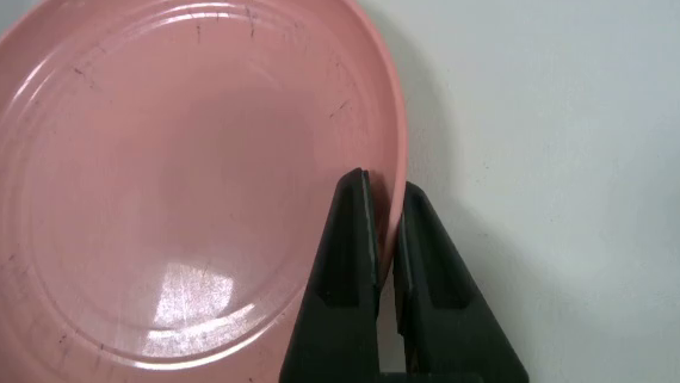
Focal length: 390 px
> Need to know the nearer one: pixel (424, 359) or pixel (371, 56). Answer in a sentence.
Pixel (424, 359) and pixel (371, 56) differ in depth, and the closer of them is pixel (424, 359).
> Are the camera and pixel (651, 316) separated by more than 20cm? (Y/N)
N
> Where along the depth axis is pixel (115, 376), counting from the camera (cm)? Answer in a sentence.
The distance between the lens and pixel (115, 376) is 13.8cm.
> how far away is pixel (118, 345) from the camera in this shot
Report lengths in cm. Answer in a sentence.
The z-distance from the camera to pixel (118, 345) is 14.3cm.
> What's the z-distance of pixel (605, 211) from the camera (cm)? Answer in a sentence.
From the viewpoint of this photo, pixel (605, 211) is 13.8cm away.
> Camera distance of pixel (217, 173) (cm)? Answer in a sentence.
Pixel (217, 173) has a depth from the camera of 15.7cm.
